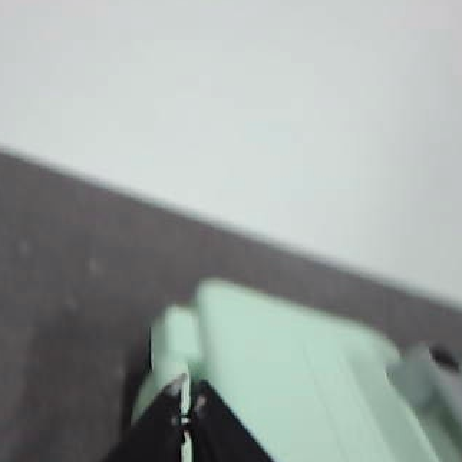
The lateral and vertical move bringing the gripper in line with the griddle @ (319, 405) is 76 mm to the right and 147 mm down.
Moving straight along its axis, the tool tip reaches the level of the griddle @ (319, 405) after 218 mm.
